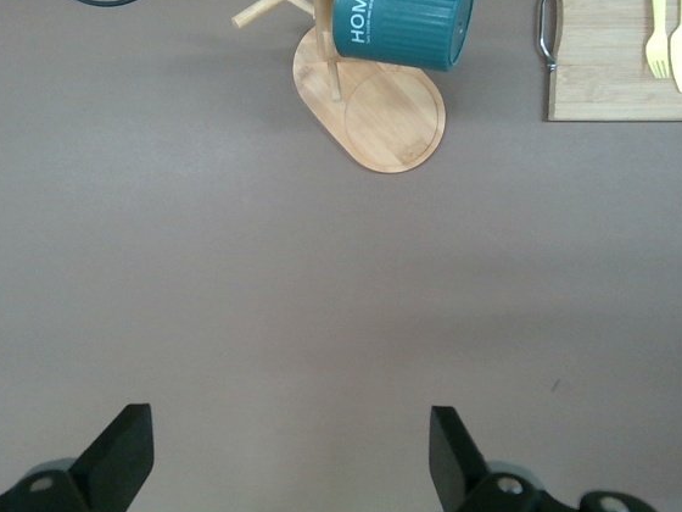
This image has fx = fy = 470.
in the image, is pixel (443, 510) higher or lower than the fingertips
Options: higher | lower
lower
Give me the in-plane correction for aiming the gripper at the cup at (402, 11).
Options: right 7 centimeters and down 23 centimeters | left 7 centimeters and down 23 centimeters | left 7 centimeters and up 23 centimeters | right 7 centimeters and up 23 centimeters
right 7 centimeters and up 23 centimeters
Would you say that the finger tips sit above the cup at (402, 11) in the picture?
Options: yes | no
no
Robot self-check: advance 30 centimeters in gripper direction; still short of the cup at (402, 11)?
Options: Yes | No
No
